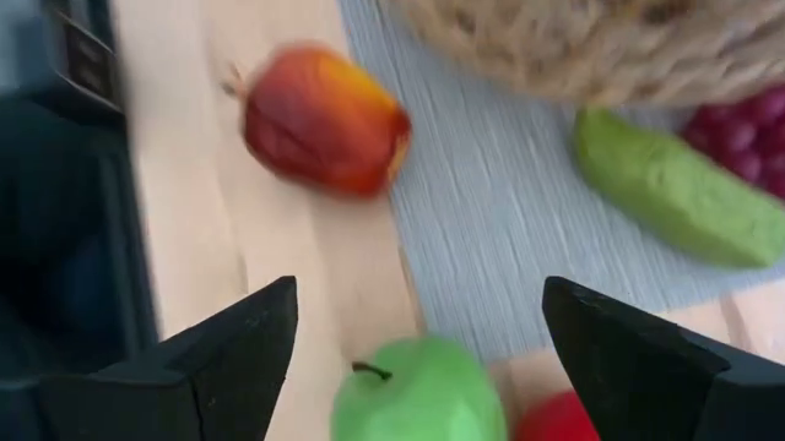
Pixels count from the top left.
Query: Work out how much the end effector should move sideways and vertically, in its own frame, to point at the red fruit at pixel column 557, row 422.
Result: 7.2 cm right and 10.4 cm down
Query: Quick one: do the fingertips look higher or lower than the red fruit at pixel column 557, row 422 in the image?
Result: higher
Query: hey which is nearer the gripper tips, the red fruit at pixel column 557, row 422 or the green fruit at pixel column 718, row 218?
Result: the red fruit
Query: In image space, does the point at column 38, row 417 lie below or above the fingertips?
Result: below
